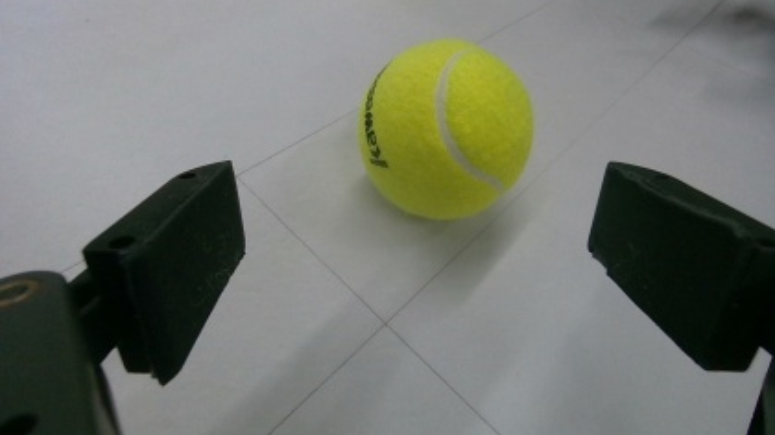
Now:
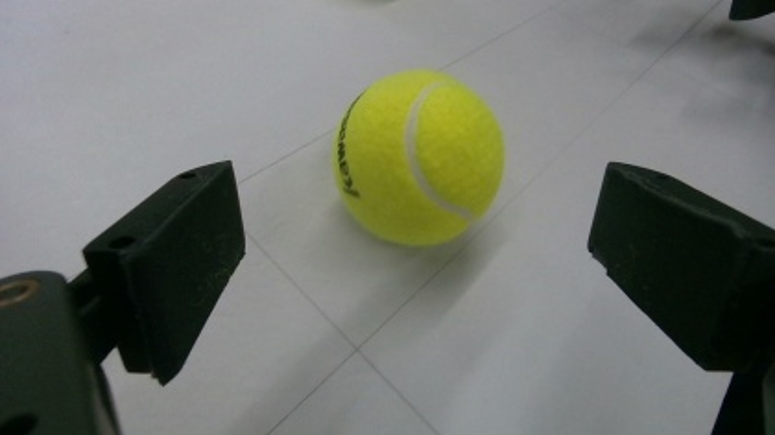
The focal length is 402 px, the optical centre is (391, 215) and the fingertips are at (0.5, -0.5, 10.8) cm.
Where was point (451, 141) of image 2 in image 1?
[482, 105]
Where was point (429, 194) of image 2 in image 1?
[460, 161]
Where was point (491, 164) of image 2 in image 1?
[522, 131]
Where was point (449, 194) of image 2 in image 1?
[480, 161]
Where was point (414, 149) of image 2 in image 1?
[445, 114]
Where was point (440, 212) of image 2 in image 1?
[471, 181]
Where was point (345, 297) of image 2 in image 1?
[373, 272]
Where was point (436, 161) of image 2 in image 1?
[467, 126]
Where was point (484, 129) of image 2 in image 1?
[514, 95]
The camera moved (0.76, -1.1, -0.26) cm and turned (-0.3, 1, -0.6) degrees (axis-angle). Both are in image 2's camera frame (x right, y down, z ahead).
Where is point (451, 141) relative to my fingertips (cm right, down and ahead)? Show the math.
Same point in image 1: (482, 105)
Lens distortion: small
Without the rotation = (482, 105) rotated by (0.3, -1, 0.6) degrees = (476, 104)
Shift in y = 104 − 141 = -37 px
Pixels from centre = 104 − 215 = -111 px
Depth = (focal length × move down − pixels from centre × move ahead) / shift = (402 × (-1.1) − (-111) × (-0.26)) / (-37) = (-442.2 − 28.86) / (-37) = -471.06 / (-37) = 12.7 cm
Right of the camera = (x − centre x) × depth / focal length = (451 − 391) × 12.7 / 402 = 1.9 cm
Down from the camera = (y − centre y) × depth / focal length = (141 − 215) × 12.7 / 402 = -2.3 cm
Offset = (right, down, depth) − fingertips = (1.9, -2.3, 12.7) − (0.5, -0.5, 10.8) = (1.4, -1.8, 1.9) cm
Would closing now pinch that exact spot? no
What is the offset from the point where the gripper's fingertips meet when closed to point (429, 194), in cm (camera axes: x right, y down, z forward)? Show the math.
Same point in image 1: (460, 161)
Lens distortion: small
Without the rotation = (460, 161) rotated by (0.3, -1, 0.6) degrees = (453, 160)
Shift in y = 160 − 194 = -34 px
Pixels from centre = 160 − 215 = -55 px
Depth = (focal length × move down − pixels from centre × move ahead) / shift = (402 × (-1.1) − (-55) × (-0.26)) / (-34) = (-442.2 − 14.3) / (-34) = -456.5 / (-34) = 13.4 cm
Right of the camera = (x − centre x) × depth / focal length = (429 − 391) × 13.4 / 402 = 1.3 cm
Down from the camera = (y − centre y) × depth / focal length = (194 − 215) × 13.4 / 402 = -0.7 cm
Offset = (right, down, depth) − fingertips = (1.3, -0.7, 13.4) − (0.5, -0.5, 10.8) = (0.8, -0.2, 2.6) cm
Would closing now pinch that exact spot? no
